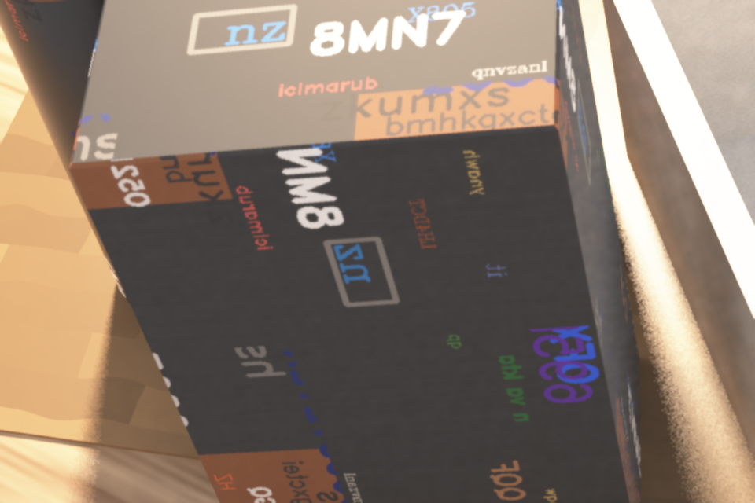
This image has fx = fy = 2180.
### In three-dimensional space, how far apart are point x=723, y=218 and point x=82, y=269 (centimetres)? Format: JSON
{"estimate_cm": 21}

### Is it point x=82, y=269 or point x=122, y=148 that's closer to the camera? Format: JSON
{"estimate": "point x=122, y=148"}

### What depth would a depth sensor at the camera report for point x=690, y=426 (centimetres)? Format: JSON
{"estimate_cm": 55}

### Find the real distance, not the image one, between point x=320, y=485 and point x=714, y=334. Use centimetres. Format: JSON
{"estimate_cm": 11}

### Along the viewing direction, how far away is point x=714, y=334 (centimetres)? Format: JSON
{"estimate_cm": 54}

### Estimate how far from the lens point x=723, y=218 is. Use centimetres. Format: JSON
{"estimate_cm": 49}

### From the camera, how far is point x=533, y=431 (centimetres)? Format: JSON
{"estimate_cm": 48}

